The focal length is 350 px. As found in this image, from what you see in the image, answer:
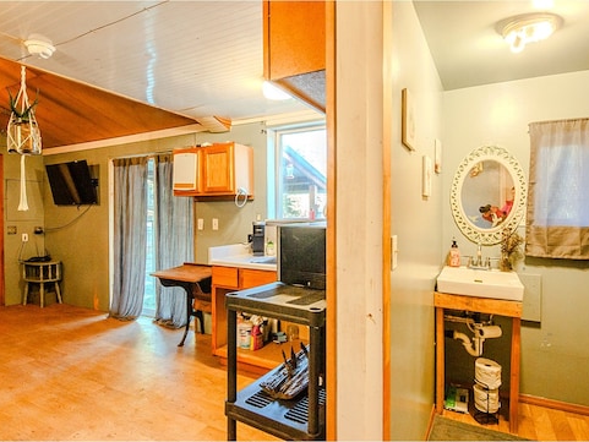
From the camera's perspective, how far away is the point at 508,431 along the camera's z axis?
2.15m

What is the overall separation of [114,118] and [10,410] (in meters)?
2.97

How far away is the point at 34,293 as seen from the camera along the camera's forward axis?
5.10 metres

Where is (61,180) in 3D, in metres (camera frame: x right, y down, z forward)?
(-3.28, -0.57, 4.92)

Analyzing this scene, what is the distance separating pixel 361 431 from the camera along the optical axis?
1.04 m

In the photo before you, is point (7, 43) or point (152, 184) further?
point (152, 184)

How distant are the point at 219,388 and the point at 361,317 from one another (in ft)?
6.59

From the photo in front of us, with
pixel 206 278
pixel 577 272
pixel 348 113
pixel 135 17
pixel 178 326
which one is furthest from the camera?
pixel 178 326

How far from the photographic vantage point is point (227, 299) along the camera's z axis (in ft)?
4.40

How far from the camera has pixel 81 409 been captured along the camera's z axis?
234cm

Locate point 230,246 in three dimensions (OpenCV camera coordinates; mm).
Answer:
(-617, 249, 3393)

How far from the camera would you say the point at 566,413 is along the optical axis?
2338 mm

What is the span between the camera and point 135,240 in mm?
4240

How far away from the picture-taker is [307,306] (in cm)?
122

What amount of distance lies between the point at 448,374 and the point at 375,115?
94.7 inches

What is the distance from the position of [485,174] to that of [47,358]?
4025 mm

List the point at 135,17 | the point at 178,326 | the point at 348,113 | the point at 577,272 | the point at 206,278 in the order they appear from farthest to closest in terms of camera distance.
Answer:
the point at 178,326
the point at 206,278
the point at 577,272
the point at 135,17
the point at 348,113

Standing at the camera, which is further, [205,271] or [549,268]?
[205,271]

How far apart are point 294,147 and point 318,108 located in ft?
6.29

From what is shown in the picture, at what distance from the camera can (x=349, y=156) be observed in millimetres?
1044

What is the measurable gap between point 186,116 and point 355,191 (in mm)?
3105

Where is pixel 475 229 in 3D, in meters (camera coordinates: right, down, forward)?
(1.36, 0.06, 2.63)

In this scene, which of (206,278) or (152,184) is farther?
(152,184)
